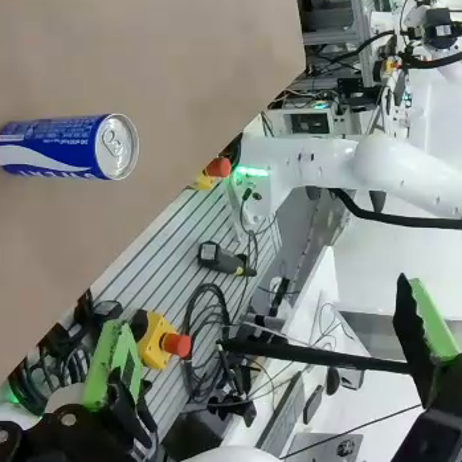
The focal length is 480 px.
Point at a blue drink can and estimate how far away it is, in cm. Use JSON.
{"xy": [77, 146], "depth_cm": 35.1}
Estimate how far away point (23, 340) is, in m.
0.432
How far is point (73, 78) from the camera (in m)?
0.482
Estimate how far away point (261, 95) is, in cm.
89.8
